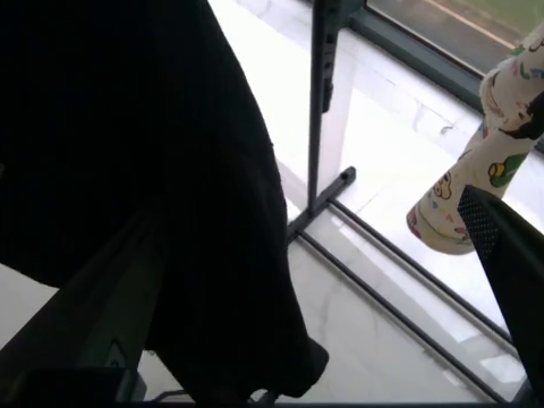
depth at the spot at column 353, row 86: 1346 mm
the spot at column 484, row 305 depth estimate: 961 mm
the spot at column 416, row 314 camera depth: 963 mm
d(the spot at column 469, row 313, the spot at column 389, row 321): 224 mm
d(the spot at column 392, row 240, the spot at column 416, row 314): 214 mm
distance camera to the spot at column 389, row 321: 959 mm
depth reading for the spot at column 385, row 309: 973 mm
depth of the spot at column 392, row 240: 1053 mm
